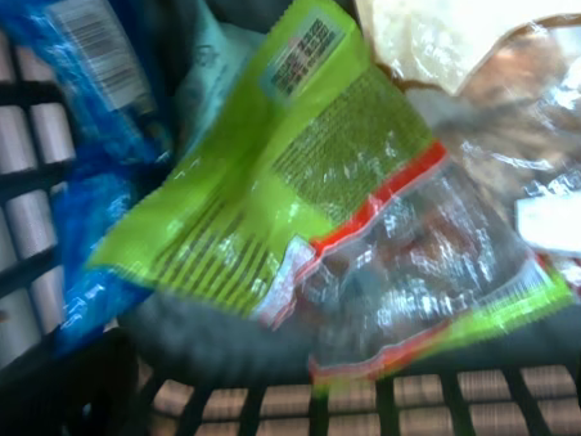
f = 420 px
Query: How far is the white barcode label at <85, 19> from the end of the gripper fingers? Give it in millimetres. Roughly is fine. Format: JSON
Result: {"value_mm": 165}
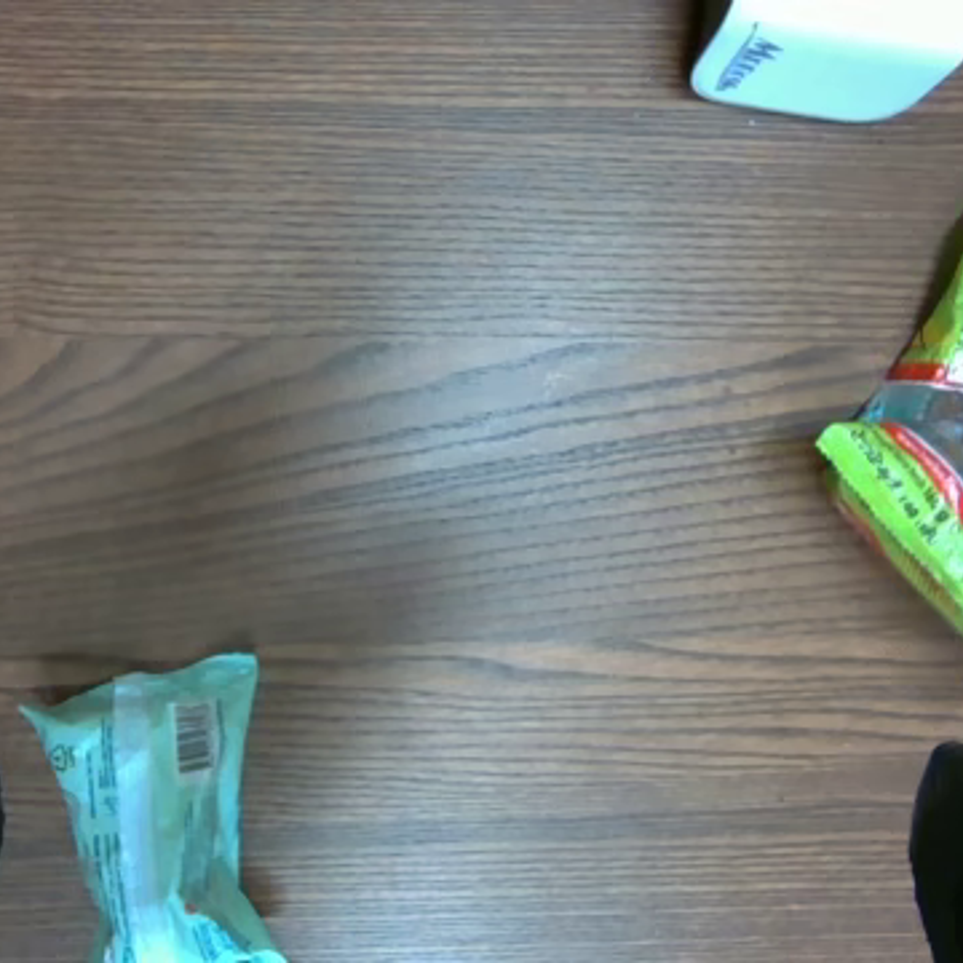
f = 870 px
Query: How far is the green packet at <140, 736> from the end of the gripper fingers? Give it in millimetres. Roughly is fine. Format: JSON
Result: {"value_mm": 245}
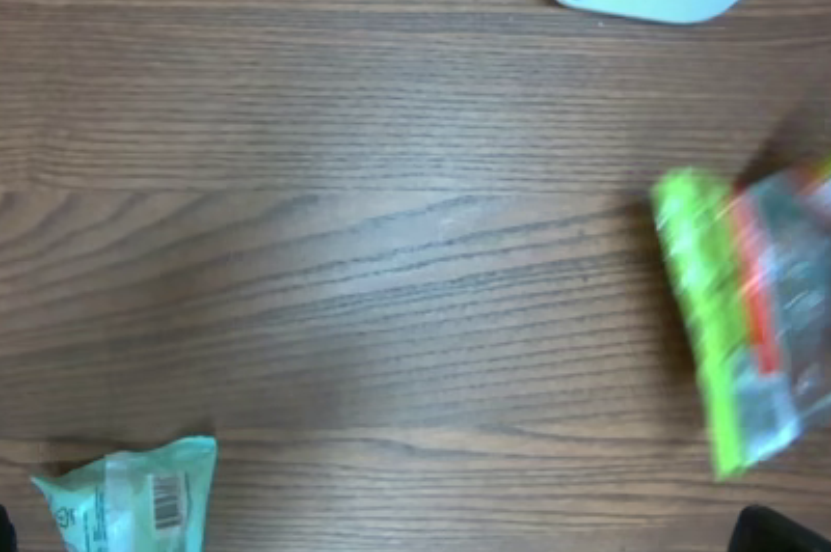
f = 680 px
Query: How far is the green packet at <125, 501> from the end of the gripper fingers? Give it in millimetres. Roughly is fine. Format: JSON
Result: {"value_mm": 245}
